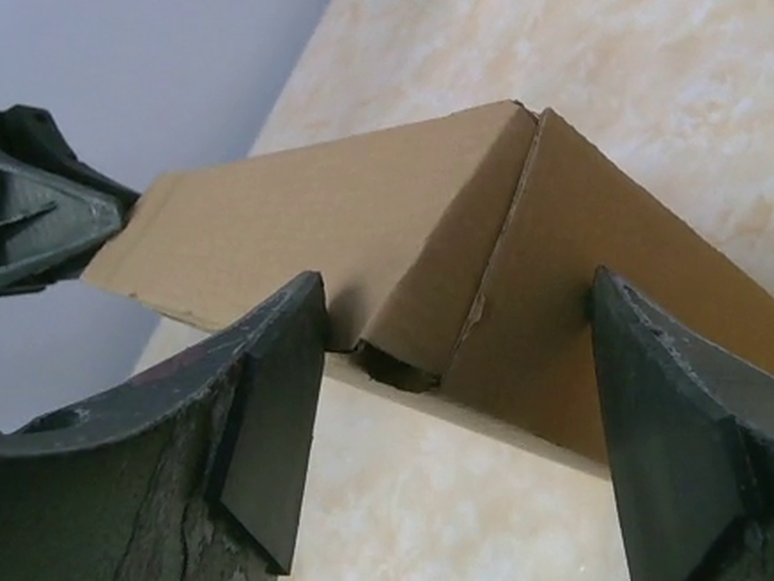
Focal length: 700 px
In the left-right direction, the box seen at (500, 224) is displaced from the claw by 0.7 cm right.
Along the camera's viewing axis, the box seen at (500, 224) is 14.0 cm out.
